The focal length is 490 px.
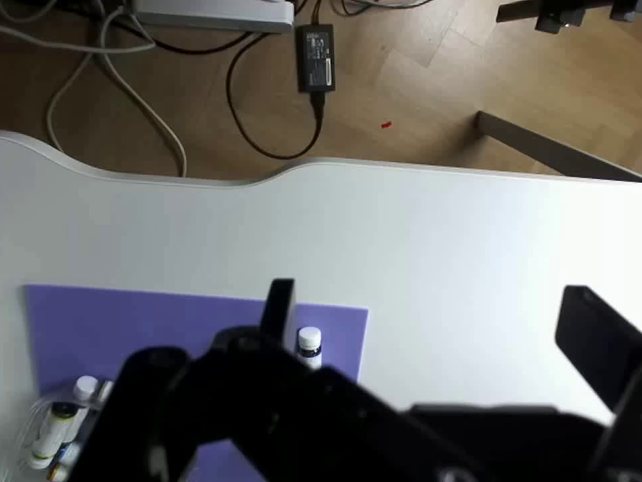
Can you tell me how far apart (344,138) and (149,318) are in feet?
3.442

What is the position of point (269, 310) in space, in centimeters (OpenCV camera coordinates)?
(-1.4, 1.9, 13.6)

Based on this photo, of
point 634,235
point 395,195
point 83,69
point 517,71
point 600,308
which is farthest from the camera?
point 517,71

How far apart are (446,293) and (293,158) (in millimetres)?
986

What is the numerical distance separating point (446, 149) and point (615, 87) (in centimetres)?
53.0

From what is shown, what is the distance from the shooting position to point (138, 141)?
1.362 meters

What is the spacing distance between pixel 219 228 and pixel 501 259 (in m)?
0.276

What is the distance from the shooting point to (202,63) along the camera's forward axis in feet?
4.272

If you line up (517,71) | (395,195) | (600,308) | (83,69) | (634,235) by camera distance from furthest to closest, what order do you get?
(517,71) > (83,69) > (634,235) > (395,195) > (600,308)

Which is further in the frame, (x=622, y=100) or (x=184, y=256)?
(x=622, y=100)

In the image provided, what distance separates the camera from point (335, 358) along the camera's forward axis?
515mm

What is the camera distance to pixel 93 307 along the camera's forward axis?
1.562 ft

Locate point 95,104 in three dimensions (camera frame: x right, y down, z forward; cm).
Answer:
(-59.2, -36.1, 131.9)

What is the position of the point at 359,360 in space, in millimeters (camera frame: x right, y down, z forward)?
(41, 127, 519)

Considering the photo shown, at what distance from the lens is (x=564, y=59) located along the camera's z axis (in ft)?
4.565

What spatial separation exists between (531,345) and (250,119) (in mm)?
1044

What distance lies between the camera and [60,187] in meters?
0.429

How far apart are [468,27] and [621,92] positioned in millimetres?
520

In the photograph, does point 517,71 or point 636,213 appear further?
point 517,71

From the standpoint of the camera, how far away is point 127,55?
1.281m

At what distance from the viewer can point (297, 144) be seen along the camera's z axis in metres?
1.403

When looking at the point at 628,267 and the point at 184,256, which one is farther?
the point at 628,267

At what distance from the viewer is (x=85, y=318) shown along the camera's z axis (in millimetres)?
480
